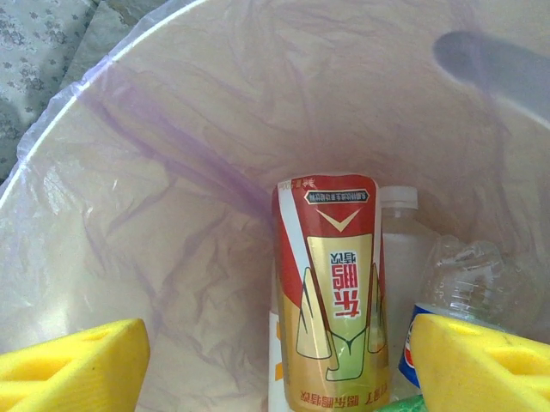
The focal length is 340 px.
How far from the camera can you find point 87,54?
691 millimetres

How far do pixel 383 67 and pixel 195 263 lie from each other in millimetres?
188

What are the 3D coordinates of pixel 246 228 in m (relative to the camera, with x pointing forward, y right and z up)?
(0.294, -0.026, -0.020)

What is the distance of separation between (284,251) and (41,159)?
13.3 cm

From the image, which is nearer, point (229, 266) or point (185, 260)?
point (185, 260)

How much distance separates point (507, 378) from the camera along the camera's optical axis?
59mm

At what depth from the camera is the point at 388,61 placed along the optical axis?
15.0cm

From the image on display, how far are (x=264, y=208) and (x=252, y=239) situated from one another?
0.039 meters

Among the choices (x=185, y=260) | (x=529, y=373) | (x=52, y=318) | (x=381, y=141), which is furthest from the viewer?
(x=185, y=260)

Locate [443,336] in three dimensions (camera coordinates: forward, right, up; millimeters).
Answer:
(77, 39, -30)

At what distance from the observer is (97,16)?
718 millimetres

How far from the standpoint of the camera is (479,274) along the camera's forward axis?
184mm

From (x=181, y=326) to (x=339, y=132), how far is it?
181 millimetres

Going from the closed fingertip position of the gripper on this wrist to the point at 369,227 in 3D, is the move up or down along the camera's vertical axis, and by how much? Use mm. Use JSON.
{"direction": "up", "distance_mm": 23}

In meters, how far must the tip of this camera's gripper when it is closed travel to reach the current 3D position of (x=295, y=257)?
0.104

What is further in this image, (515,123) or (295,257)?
(295,257)

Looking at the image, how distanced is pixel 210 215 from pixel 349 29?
157mm

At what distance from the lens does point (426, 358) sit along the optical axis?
0.280 feet

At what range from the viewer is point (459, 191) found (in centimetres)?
21.4

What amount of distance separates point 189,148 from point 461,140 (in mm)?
149

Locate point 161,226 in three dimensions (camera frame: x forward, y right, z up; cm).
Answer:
(21.2, -7.3, -1.3)

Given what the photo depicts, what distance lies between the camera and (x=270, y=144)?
0.224 m

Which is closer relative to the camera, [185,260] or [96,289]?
[96,289]

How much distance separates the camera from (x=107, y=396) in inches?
2.90

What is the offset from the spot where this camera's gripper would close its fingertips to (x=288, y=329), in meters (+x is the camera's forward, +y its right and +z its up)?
(0.105, 0.006, -0.037)

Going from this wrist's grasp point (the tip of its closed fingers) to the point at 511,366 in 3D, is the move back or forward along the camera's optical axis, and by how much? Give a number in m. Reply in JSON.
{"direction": "back", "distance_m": 0.022}

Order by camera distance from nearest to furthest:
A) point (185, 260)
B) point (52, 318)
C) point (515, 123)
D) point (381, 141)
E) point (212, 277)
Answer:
point (515, 123)
point (52, 318)
point (381, 141)
point (185, 260)
point (212, 277)
